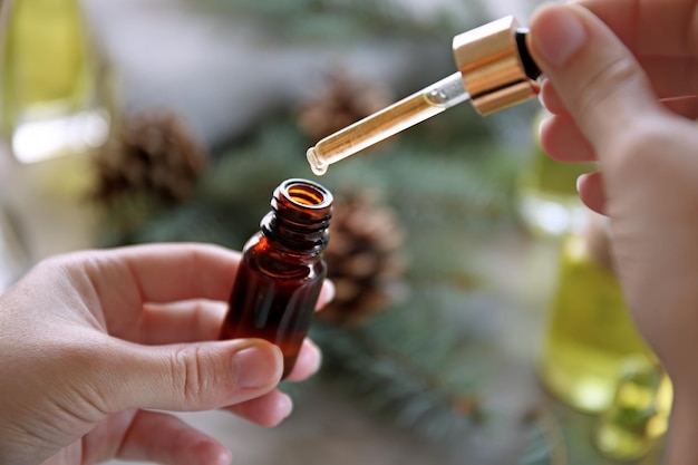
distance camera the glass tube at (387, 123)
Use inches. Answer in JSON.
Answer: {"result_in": 13.7}
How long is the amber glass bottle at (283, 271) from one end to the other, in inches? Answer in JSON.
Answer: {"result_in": 2.1}
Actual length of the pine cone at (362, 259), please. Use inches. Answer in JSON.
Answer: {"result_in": 1.8}
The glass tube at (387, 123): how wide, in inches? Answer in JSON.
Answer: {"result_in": 0.3}
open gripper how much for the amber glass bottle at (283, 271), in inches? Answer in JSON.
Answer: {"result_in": 0.9}
